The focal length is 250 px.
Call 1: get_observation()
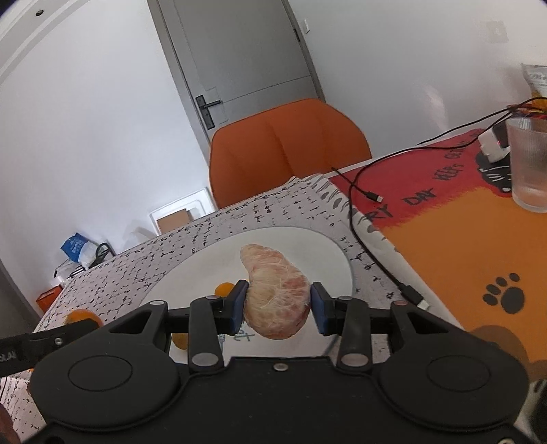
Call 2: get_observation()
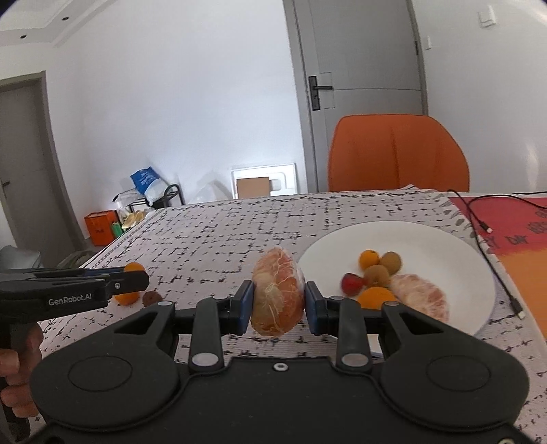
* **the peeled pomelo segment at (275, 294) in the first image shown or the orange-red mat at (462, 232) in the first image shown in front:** the peeled pomelo segment
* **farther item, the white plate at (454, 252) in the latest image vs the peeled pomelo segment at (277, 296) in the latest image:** the white plate
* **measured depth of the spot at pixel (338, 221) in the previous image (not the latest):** 0.311 metres
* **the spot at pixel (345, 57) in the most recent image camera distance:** 1.361 metres
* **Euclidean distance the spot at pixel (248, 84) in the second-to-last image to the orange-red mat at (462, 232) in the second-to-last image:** 1.600 metres
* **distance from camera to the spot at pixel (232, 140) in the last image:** 1.737 metres
